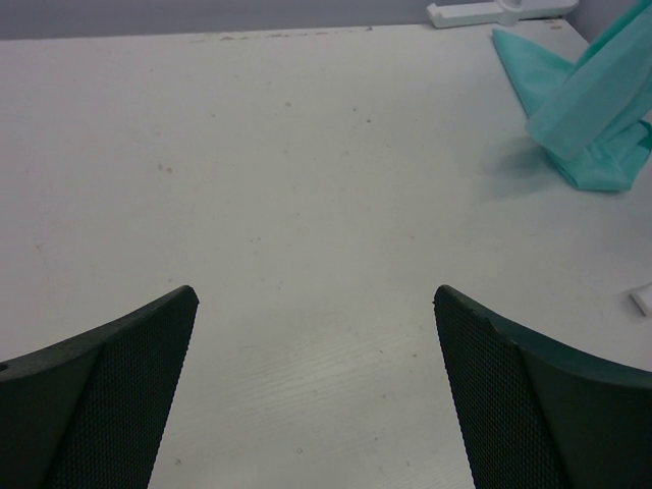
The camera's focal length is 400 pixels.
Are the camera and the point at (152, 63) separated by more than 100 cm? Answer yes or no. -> no
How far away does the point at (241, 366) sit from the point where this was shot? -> 34.7 cm
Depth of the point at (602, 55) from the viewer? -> 39.2 cm
